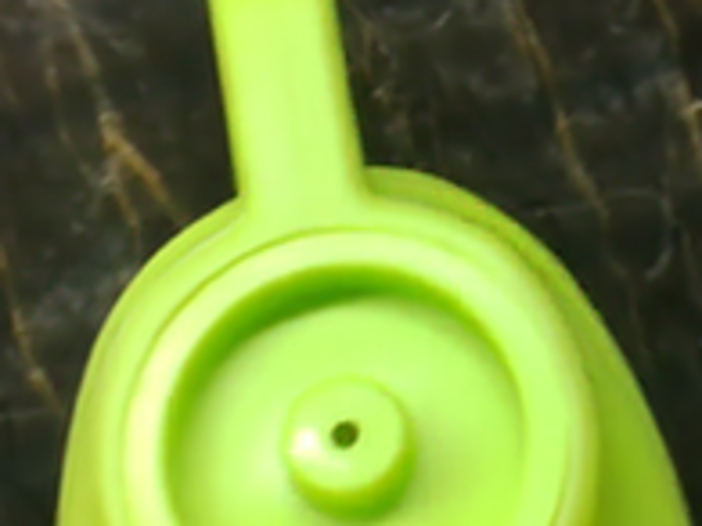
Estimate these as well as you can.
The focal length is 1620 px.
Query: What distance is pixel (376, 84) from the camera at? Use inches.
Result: About 16.4 inches from the camera.
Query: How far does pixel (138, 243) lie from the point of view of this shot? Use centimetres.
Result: 41.6 centimetres from the camera.
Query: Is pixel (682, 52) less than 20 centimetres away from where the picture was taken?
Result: No
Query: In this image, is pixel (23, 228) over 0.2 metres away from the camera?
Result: Yes
